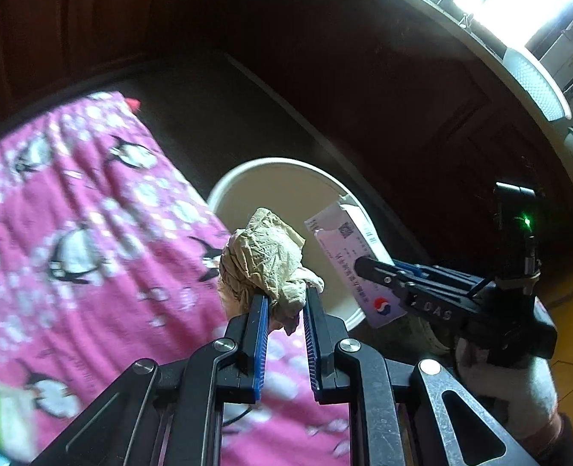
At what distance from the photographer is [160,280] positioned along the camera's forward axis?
172 millimetres

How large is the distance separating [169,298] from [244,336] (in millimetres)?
107

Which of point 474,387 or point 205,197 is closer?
point 474,387

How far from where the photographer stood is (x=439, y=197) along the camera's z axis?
0.876 m

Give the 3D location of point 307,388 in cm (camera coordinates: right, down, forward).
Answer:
(1.4, 9.9, 14.7)

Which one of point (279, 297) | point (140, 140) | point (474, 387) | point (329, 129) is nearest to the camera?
point (279, 297)

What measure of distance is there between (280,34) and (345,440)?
1.309m

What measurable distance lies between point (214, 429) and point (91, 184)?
22.5cm

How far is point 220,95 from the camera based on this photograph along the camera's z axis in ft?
3.597

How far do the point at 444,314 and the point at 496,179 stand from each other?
2.800 feet

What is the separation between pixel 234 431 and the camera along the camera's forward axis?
0.128m

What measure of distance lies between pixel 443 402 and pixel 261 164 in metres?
0.365

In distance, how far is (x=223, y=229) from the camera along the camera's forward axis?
8.82 inches

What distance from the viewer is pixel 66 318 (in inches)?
5.27

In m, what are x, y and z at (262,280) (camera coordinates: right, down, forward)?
(-0.010, 0.021, 0.116)

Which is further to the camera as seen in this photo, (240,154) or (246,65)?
(246,65)

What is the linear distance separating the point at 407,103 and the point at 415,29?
0.918ft

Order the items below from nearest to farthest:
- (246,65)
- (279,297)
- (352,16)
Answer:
(279,297) → (352,16) → (246,65)

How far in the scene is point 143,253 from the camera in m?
0.177

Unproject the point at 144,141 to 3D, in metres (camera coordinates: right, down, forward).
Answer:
(-0.142, -0.091, 0.226)

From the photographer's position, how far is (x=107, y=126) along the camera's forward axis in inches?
8.39

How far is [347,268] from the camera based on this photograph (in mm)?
236
